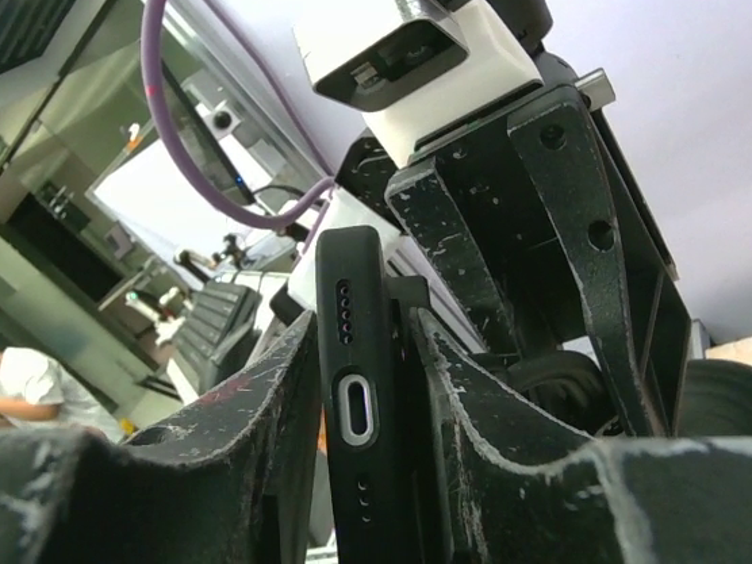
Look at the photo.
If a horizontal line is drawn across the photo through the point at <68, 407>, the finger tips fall above it.
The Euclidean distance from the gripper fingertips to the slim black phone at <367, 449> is 48 millimeters.
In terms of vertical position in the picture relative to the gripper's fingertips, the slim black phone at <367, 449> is further down.
